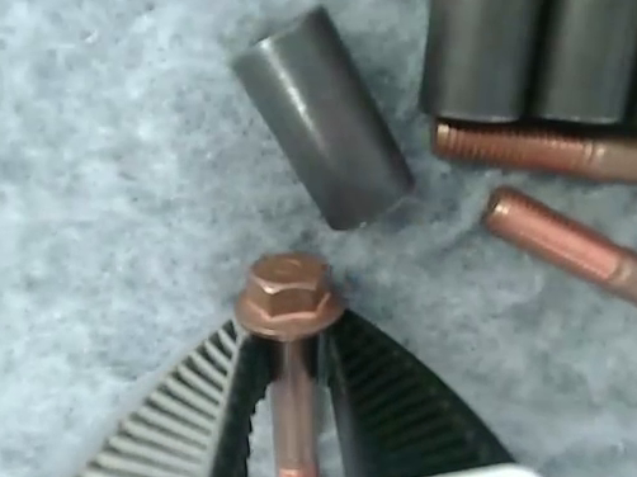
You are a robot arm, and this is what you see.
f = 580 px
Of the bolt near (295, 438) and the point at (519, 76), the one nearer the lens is the point at (519, 76).
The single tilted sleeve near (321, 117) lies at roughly 9.3 centimetres from the camera.
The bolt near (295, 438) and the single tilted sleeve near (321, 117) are 6.8 centimetres apart.
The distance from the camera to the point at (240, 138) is 11.1 centimetres.
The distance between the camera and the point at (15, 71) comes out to 10.7 centimetres.
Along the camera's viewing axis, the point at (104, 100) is 10.8 centimetres out.
